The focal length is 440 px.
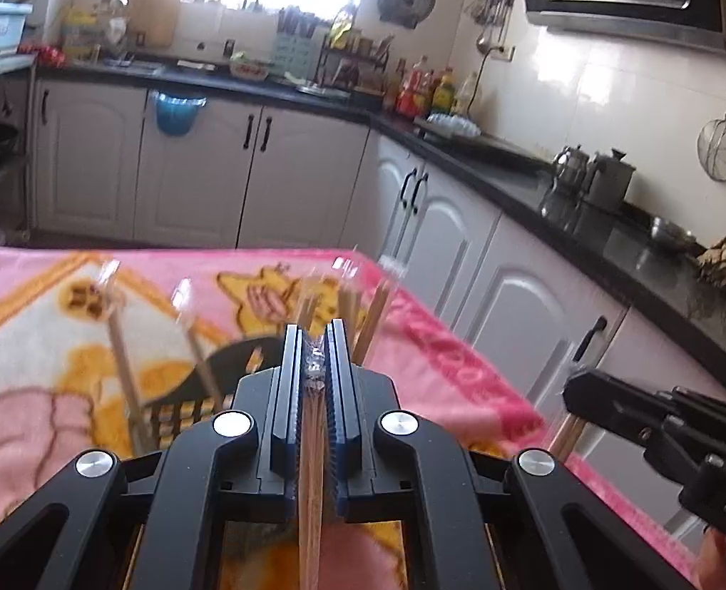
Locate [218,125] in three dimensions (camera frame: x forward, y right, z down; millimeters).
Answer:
(1367, -489, -577)

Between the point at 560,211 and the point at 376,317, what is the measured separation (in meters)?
0.734

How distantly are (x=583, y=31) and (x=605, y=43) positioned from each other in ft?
0.431

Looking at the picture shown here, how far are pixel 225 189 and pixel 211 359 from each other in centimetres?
138.2

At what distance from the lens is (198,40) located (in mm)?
1634

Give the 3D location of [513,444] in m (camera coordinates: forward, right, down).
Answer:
(0.479, 0.179, 0.178)

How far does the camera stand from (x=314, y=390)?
10.9 cm

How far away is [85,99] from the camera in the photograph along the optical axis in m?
1.156

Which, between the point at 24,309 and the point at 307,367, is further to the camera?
the point at 24,309

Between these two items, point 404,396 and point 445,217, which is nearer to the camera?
point 404,396

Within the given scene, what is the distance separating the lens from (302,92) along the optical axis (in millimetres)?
1557

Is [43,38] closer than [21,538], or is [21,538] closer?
[21,538]

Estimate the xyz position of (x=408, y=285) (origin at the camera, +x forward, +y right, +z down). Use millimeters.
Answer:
(1292, 133, -26)

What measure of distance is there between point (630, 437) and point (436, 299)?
40.03 inches

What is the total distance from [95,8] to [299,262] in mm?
1661

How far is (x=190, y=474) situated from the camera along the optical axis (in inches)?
2.58

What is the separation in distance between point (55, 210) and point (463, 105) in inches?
68.02

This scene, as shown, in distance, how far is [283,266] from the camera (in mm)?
702

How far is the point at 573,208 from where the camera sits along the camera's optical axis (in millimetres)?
974

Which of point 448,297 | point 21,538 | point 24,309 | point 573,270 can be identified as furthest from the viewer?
point 448,297

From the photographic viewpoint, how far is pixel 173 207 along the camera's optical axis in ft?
4.852

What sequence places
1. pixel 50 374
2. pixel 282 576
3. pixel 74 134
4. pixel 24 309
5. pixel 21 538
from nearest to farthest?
pixel 21 538
pixel 282 576
pixel 50 374
pixel 24 309
pixel 74 134

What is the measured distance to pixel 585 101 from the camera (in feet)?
4.188
